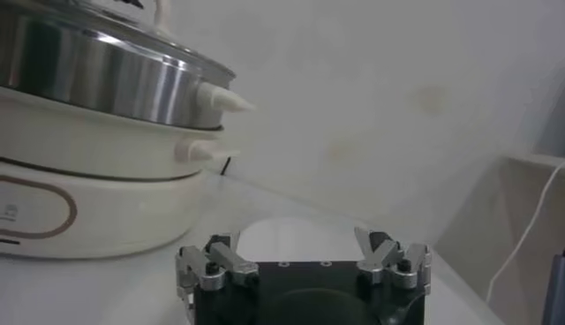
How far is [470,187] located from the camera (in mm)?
649

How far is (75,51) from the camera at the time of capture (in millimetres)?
221

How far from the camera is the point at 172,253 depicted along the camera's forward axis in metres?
0.34

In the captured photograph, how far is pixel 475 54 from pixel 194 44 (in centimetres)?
61.0

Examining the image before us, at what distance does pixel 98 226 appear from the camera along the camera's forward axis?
263mm

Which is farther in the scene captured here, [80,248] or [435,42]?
[435,42]

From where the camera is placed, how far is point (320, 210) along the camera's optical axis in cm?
66.4

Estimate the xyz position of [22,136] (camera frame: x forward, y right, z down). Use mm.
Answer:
(225, -204, -23)

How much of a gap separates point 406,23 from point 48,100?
25.10 inches

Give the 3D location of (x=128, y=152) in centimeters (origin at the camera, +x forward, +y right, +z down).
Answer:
(26.0, -14.0, -1.2)

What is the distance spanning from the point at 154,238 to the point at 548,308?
0.52 metres

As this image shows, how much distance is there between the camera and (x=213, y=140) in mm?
329

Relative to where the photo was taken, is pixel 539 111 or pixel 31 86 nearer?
pixel 31 86

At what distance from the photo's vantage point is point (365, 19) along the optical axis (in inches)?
24.51

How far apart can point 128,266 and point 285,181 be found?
1.390ft

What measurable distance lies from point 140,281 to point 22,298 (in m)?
0.09

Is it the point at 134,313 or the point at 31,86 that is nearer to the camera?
the point at 31,86

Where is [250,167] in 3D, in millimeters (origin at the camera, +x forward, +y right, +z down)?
(687, -83, 3)

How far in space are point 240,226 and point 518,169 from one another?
0.59 meters

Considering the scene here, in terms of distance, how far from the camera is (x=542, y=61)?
23.51 inches

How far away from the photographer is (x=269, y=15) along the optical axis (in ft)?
2.11

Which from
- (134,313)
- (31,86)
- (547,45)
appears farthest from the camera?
(547,45)

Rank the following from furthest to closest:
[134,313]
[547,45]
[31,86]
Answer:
[547,45] > [134,313] > [31,86]
